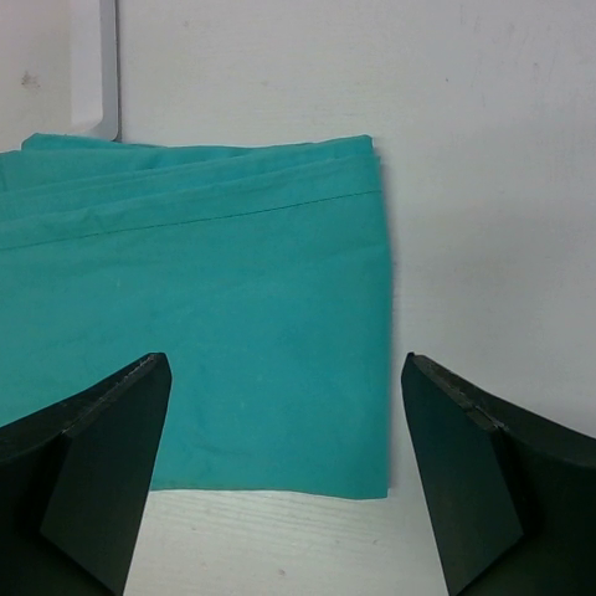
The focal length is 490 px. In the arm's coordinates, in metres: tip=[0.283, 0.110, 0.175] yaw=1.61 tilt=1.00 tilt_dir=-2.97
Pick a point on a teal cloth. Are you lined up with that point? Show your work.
Teal cloth: pixel (65, 257)
Going straight down, the gripper lands at: (338, 362)
Error right in the picture ≈ -0.193 m
Error up in the picture ≈ 0.075 m
Picture right, in the arm's axes = (cos(yaw), sin(yaw)) = (cos(1.61), sin(1.61)) = (-0.039, 0.999)
Picture up, in the arm's axes = (-sin(yaw), cos(yaw)) = (-0.999, -0.039)
Move = error right × picture right + error up × picture up = -0.193 × (-0.039, 0.999) + 0.075 × (-0.999, -0.039) = (-0.067, -0.196) m
Target = tip + move = (0.283, 0.110) + (-0.067, -0.196) = (0.216, -0.086) m
Length of the move = √((-0.067)² + (-0.196)²) = 0.207 m
Lined up (within 0.02 m)? 0.207 ≥ 0.02, so no
